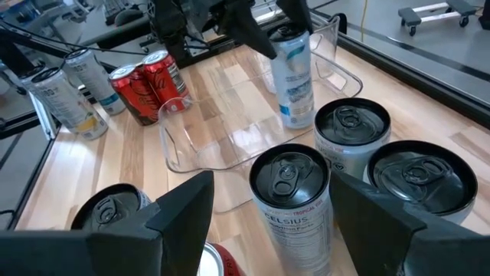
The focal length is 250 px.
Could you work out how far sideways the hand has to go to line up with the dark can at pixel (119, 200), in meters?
Should be 0.111 m left.

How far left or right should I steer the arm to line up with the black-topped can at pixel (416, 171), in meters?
My estimate is 0.091 m right.

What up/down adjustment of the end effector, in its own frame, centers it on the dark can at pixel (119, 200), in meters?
It's 0.056 m down in the gripper's frame.

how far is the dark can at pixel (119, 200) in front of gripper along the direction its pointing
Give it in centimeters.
About 6.8 cm.

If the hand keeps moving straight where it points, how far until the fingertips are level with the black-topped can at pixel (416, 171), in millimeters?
About 37 mm along the axis.

